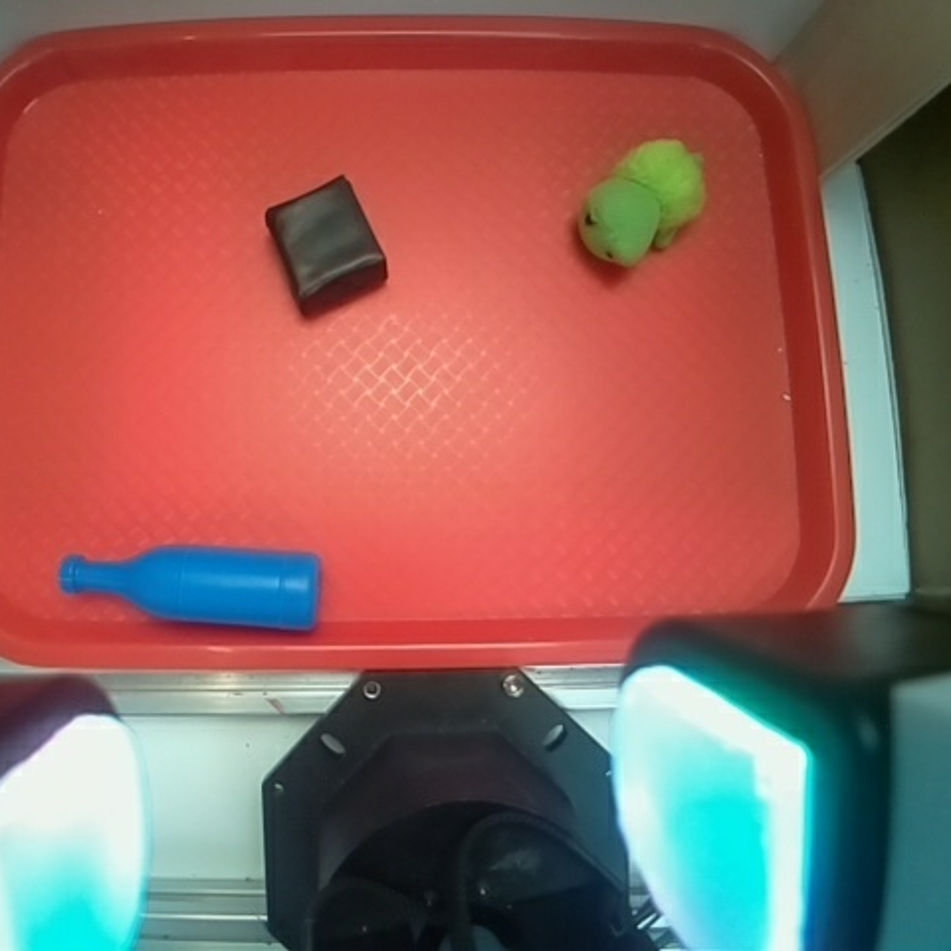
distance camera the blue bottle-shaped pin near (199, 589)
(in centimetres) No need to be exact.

about 27 cm

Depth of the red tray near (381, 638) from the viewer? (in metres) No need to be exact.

about 0.28 m

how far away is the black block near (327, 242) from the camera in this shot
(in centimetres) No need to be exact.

about 28 cm

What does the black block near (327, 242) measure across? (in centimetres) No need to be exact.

about 4 cm

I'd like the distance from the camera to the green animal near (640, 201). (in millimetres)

about 279 mm

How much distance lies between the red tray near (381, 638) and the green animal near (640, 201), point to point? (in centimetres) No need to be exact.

about 22 cm

